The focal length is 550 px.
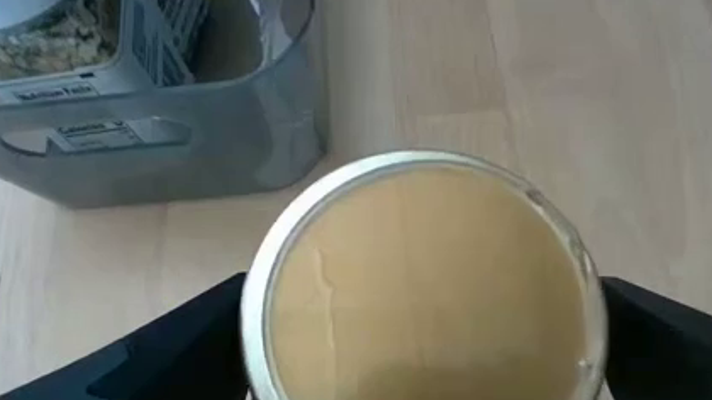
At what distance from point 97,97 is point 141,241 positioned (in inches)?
3.28

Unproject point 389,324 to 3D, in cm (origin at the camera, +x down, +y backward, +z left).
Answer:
(1.9, -8.5, -0.5)

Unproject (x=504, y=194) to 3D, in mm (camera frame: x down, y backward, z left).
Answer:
(-1, -91, -25)

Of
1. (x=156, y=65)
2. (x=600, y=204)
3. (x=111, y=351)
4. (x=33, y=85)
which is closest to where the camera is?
(x=111, y=351)

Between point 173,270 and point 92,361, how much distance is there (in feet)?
0.484

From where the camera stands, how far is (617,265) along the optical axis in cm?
19.7

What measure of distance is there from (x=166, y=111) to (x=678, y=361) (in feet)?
0.438

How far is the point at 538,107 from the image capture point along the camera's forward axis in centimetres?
22.6

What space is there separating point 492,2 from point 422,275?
0.199m

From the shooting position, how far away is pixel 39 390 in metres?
0.062

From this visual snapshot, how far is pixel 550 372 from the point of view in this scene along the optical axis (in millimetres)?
82

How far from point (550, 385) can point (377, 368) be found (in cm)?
2.6

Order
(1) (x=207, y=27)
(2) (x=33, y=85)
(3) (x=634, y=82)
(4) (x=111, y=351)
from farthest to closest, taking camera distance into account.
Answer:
(1) (x=207, y=27)
(3) (x=634, y=82)
(2) (x=33, y=85)
(4) (x=111, y=351)

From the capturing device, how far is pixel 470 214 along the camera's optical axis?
9.1 centimetres

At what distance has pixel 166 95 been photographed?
14.6 centimetres

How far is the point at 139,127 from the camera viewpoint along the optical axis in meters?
0.164

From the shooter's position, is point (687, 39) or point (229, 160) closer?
point (229, 160)

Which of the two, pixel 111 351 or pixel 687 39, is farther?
pixel 687 39

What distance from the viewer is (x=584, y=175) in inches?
8.35

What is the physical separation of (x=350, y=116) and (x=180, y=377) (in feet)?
0.565

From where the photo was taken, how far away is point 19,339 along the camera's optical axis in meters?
0.206

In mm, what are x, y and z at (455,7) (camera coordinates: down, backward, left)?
(-88, -250, -45)

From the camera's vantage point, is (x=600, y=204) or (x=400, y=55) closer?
(x=600, y=204)
